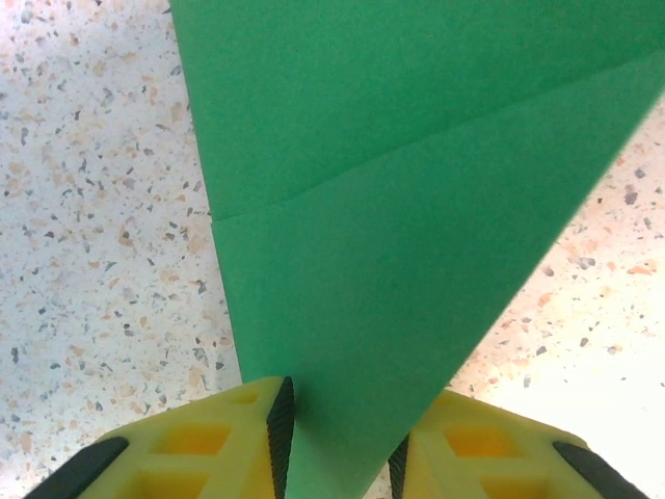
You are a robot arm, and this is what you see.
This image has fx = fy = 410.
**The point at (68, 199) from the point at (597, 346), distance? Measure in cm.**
Roughly 14.4 centimeters.

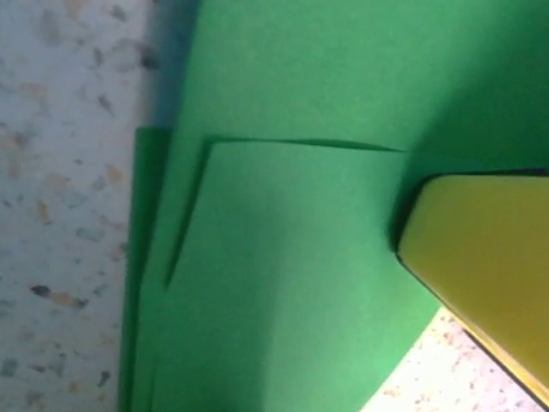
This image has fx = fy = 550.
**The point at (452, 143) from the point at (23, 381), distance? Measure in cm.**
Roughly 7.8 centimeters.

